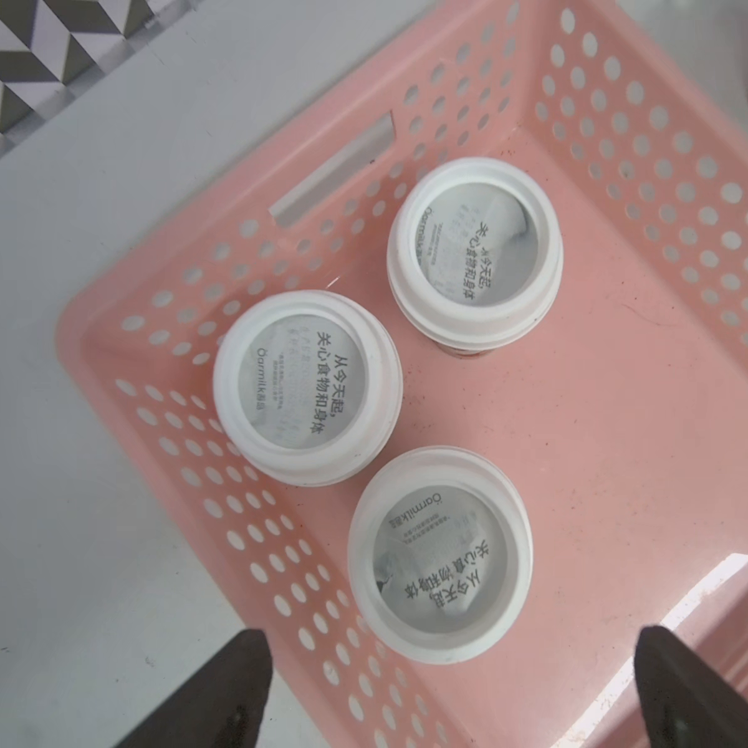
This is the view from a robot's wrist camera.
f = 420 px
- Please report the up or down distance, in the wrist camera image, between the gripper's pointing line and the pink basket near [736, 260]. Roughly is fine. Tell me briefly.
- Roughly 0.05 m up.
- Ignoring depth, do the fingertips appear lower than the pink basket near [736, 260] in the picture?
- Yes.
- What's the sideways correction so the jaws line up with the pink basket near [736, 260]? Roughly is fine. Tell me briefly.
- 0.15 m right to line up with the pink basket near [736, 260].
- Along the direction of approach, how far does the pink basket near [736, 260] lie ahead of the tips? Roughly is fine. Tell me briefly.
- Close to 0.15 m.
